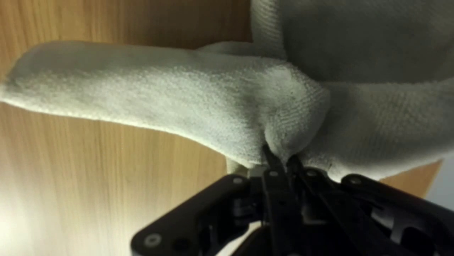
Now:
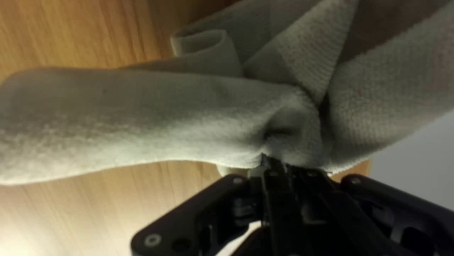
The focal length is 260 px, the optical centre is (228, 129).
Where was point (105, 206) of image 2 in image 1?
[163, 183]
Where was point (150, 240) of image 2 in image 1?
on the gripper
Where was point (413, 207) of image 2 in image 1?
on the gripper
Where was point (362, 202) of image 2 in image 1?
on the gripper
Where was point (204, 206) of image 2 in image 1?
on the gripper
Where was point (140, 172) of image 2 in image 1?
[206, 159]
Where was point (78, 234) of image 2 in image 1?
[127, 204]
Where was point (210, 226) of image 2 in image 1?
on the gripper
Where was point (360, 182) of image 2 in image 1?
on the gripper
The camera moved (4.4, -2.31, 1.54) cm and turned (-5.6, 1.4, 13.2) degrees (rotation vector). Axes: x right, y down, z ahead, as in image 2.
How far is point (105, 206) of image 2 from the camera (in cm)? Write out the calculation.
In image 1: (163, 183)
Lens distortion: small
Corrected for the turn = (163, 183) rotated by (5.6, -1.4, -13.2) degrees = (169, 171)
Shift in x = 169 - 105 = 64 px
Pixels from centre = 169 - 228 = -59 px
Depth = (focal length * move right - pixels from centre * move ahead) / shift = (260 * 4.4 - (-59) * 1.54) / 64 = (1144 - (-90.86)) / 64 = 1234.86 / 64 = 19.3 cm
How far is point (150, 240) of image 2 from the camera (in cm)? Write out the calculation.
In image 1: it moves with the camera, so can't triangulate
Depth by eye ~ 8.6 cm
